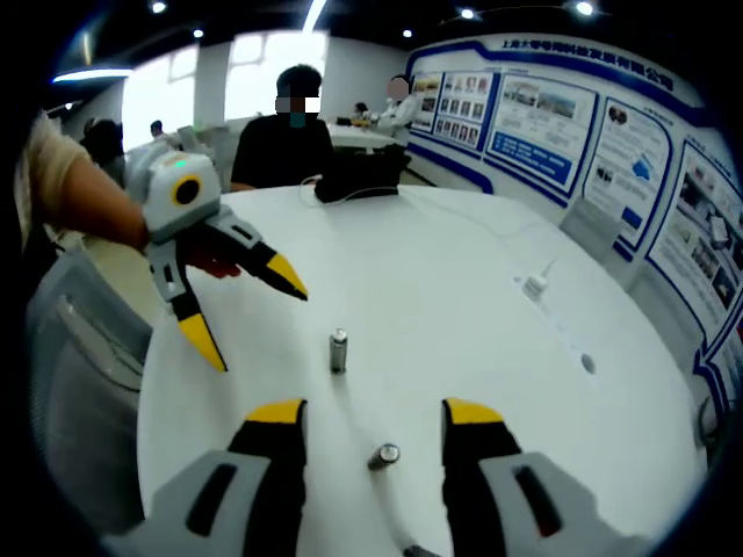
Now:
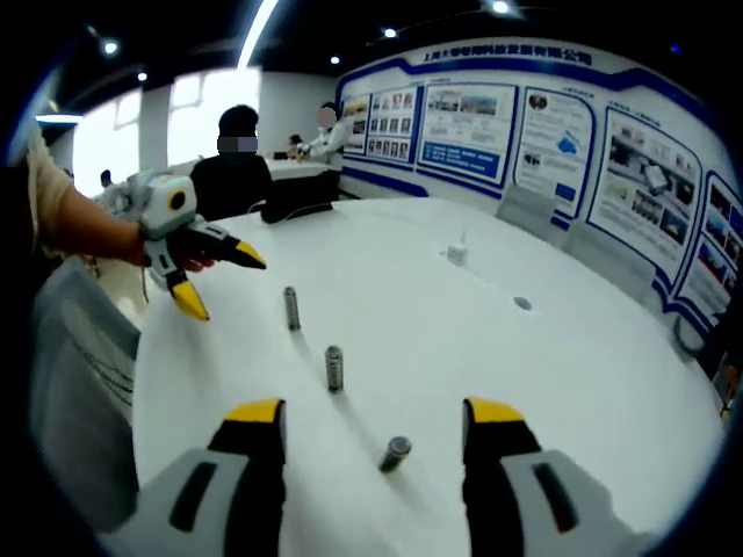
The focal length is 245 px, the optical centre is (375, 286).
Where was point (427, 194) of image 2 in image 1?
[492, 187]
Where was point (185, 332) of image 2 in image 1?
hidden
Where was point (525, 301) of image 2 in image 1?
[590, 361]
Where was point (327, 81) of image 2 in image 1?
[399, 54]
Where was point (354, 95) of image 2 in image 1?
[426, 71]
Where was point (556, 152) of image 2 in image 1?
[629, 173]
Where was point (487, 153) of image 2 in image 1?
[558, 157]
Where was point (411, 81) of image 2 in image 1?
[487, 66]
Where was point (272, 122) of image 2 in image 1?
[337, 87]
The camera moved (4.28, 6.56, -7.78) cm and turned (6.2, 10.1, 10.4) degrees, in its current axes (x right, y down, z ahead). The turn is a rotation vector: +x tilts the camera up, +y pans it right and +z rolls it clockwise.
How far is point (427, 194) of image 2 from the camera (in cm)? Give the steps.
Same point in image 1: (492, 187)
Lens distortion: too large to triangulate
Depth by eye ≈ 274.0 cm
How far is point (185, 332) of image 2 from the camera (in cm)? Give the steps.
Same point in image 1: hidden, so can't triangulate
Depth by eye ≈ 25.0 cm
